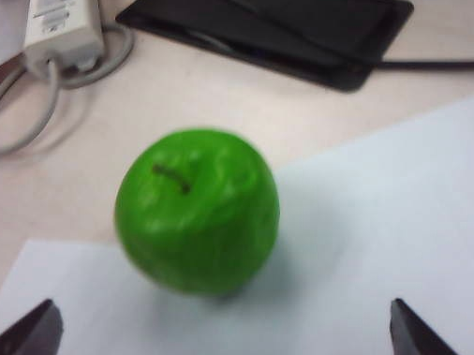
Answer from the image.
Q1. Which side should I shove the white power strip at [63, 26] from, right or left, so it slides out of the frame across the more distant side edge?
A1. left

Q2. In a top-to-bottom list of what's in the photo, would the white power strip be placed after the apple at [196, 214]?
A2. no

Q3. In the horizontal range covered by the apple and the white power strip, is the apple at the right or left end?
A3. right

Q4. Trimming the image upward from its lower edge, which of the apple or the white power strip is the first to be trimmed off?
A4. the apple

